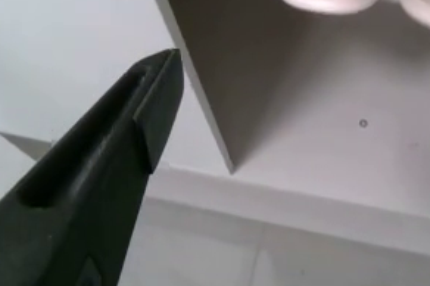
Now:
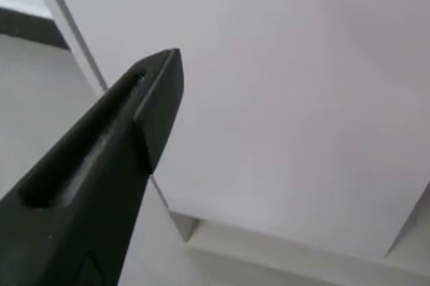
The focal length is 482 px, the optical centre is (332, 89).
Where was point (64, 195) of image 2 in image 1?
on the gripper
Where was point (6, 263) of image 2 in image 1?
on the gripper
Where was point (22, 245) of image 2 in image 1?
on the gripper
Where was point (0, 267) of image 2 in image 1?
on the gripper
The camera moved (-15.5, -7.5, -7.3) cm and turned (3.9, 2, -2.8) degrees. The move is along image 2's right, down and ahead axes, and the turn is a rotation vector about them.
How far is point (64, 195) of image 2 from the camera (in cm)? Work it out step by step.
Match in image 1: it moves with the camera, so can't triangulate
Depth by eye ≈ 7.8 cm
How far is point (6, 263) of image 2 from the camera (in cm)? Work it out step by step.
Match in image 1: it moves with the camera, so can't triangulate
Depth by eye ≈ 6.4 cm
